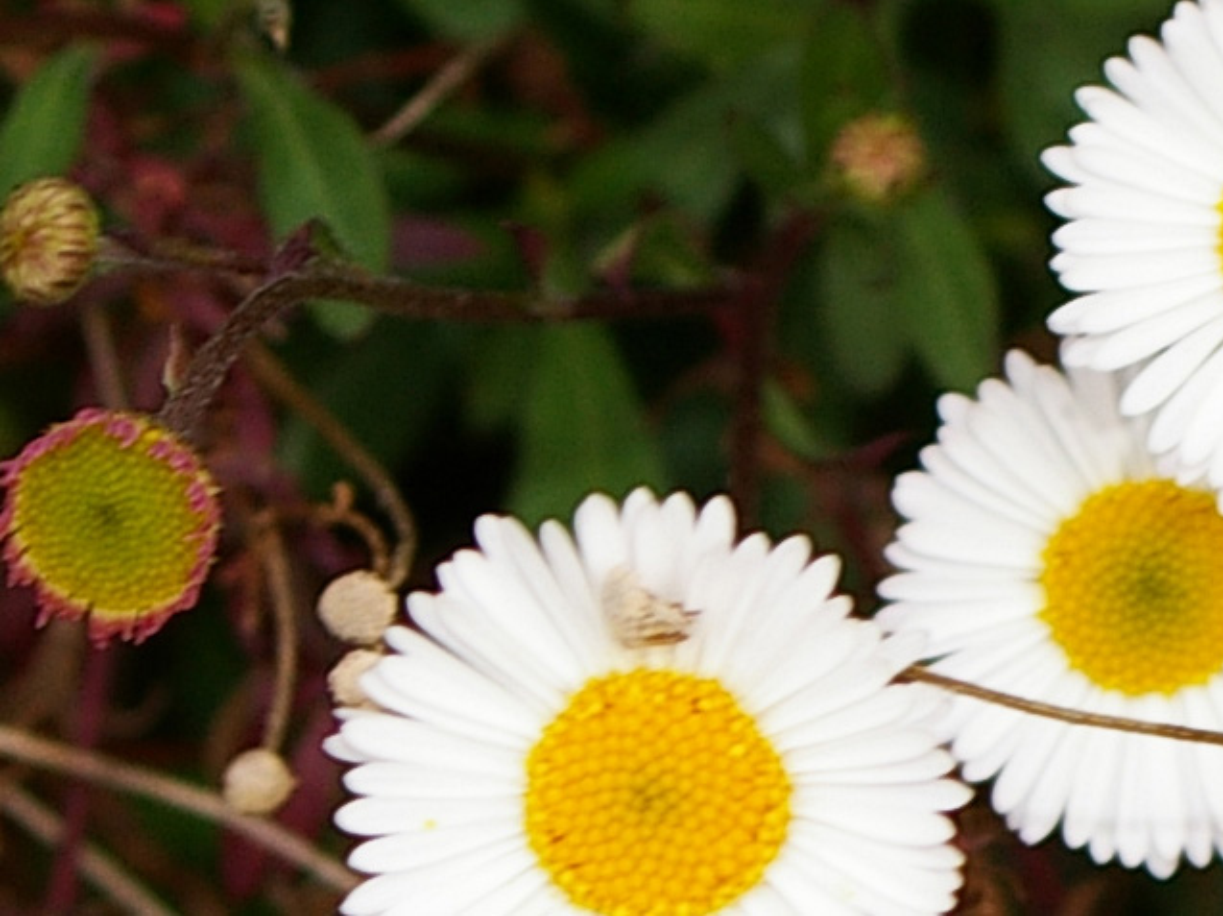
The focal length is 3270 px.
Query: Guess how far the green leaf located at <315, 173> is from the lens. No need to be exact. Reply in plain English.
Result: Roughly 134 millimetres.
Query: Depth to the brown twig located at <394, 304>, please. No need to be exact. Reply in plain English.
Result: Roughly 118 millimetres.
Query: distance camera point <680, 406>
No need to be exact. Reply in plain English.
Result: It's roughly 160 millimetres from the lens.
